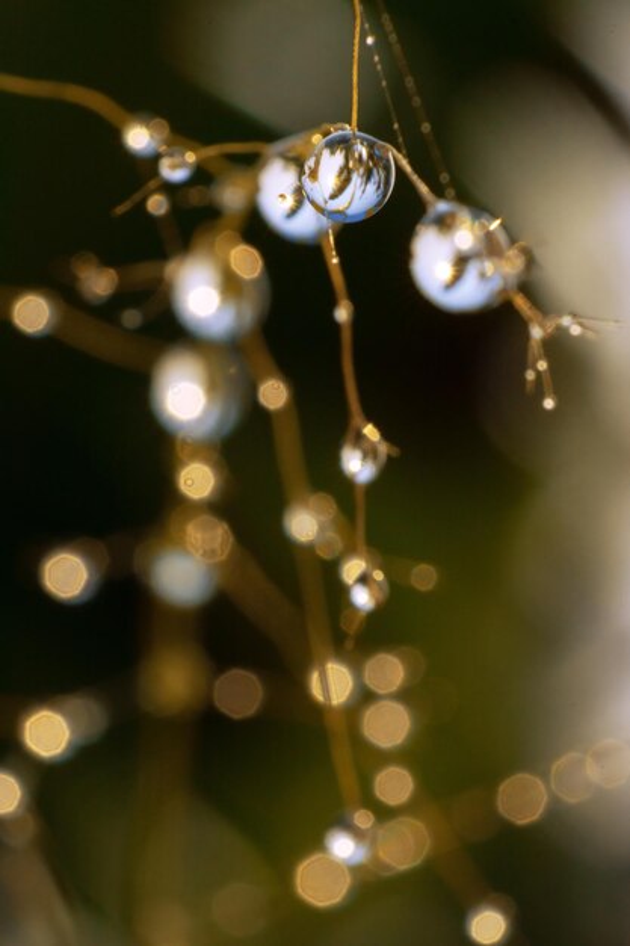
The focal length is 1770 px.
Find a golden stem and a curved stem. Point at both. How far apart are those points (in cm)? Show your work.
Golden stem: at (310, 573), depth ≈ 5.8 cm
Curved stem: at (414, 179), depth ≈ 4.1 cm
Difference across the image ≈ 1.0 cm
Depth difference = 5.8 - 4.1 = 1.7 cm
Distance = √(difference across the image² + depth difference²) = √(1.0² + 1.7²) = 2.0 cm
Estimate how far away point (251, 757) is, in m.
0.058
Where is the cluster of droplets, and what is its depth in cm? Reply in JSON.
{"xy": [159, 147], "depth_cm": 4.9}
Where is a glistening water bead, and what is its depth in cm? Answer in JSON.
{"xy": [464, 259], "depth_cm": 4.2}
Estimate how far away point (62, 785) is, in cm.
5.9
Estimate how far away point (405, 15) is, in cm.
5.2
